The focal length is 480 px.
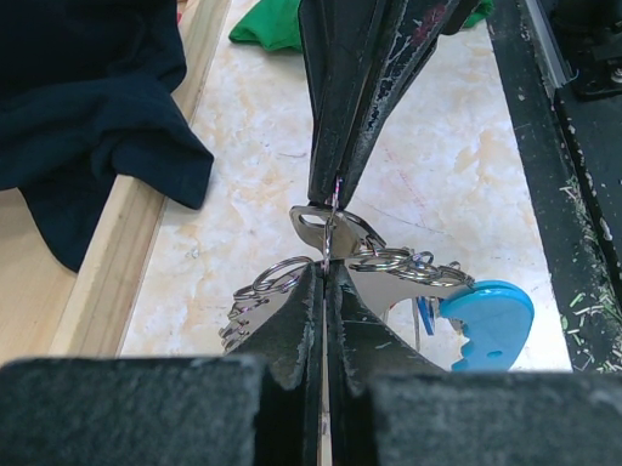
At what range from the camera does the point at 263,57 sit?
1.689ft

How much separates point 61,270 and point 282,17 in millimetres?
322

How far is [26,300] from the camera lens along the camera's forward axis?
401mm

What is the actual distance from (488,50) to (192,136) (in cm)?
28.5

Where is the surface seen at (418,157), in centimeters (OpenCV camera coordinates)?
(8.9, -6.3, 38.9)

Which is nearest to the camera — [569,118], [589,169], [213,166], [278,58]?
[589,169]

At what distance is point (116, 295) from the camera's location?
356mm

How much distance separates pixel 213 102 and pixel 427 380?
0.494m

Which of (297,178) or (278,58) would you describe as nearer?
(297,178)

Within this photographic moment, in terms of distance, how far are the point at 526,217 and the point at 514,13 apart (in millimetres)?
261

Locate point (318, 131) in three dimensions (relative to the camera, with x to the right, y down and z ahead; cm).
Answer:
(0.2, -2.9, 13.7)

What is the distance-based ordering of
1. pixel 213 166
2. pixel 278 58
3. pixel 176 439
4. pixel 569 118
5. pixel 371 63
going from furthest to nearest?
pixel 278 58 > pixel 213 166 > pixel 569 118 > pixel 371 63 > pixel 176 439

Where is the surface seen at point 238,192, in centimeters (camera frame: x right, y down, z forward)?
(-6.3, -3.6, 41.7)

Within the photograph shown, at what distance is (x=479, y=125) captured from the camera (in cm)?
39.2

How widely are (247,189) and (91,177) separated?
0.137 metres

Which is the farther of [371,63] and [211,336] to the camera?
[211,336]

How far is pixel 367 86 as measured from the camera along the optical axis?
5.04 inches

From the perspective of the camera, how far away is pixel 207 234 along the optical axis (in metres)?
0.399

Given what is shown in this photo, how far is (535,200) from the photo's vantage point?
1.169 ft

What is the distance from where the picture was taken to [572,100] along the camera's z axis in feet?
1.239

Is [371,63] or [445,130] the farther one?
[445,130]

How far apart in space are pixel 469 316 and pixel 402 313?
0.489ft

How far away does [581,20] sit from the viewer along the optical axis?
39.3cm
